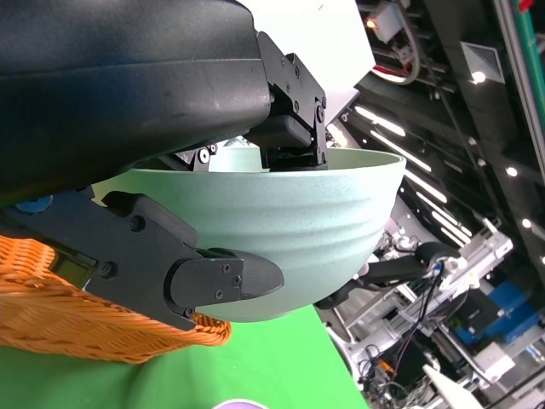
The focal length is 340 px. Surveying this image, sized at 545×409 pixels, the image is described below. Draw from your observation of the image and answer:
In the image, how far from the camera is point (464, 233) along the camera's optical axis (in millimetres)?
6157

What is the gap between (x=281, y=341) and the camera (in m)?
0.56

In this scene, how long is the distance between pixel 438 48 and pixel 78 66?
5.55 metres

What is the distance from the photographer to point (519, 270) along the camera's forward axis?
20.235ft

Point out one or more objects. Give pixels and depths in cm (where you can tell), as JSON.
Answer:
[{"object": "basket", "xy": [94, 327], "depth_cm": 24.5}, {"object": "bowl", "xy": [281, 231]}]

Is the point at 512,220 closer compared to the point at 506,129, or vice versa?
the point at 506,129

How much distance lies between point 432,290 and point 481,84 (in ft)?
10.19

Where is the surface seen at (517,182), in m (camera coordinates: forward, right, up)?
(5.098, 3.719, 0.352)

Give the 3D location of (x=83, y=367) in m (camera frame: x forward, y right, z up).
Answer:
(0.272, -0.162, -0.135)

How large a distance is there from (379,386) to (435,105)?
444.7 centimetres

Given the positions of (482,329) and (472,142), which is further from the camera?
(472,142)

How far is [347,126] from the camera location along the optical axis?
265.25 inches

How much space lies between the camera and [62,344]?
0.26 meters

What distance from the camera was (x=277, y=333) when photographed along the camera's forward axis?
569 mm

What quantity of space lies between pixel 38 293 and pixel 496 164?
605.0 cm

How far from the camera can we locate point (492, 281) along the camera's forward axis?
634.7 centimetres

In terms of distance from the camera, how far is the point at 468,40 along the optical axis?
3.81m

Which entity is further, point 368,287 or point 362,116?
point 362,116
